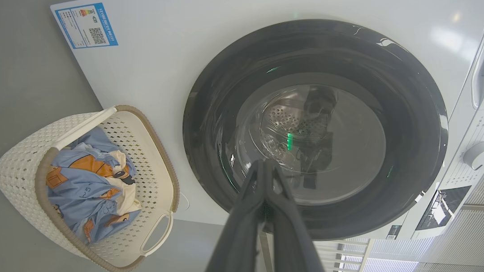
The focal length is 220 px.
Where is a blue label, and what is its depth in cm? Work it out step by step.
Pixel: (84, 20)
Opposite edges: (82, 6), (89, 47)
Size in the image = sqrt((89 - 82)**2 + (47 - 6)**2) = 42 px
Physical size ~ 5.8 cm
Depth = focal length * physical size / size in the image = 220 * 5.8 / 42 = 30.4 cm
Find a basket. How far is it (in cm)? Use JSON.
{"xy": [118, 253], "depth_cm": 41.2}
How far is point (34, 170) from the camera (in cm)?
26.2
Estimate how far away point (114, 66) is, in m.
0.355
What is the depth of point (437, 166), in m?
0.362
